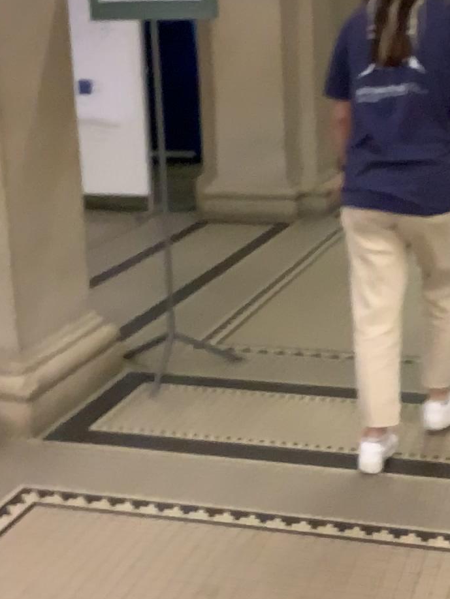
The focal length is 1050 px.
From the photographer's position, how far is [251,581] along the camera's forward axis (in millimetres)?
2771

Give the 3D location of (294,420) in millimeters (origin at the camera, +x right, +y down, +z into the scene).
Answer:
(253, 432, 3796)

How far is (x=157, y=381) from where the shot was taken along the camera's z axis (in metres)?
4.24

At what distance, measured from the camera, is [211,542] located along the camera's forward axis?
299 centimetres

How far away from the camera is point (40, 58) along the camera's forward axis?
12.8 feet

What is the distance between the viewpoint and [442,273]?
333 centimetres

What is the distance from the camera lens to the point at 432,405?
3.58 meters

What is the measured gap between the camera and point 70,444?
370cm

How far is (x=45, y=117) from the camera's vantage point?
397 cm

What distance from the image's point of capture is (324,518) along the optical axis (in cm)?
309
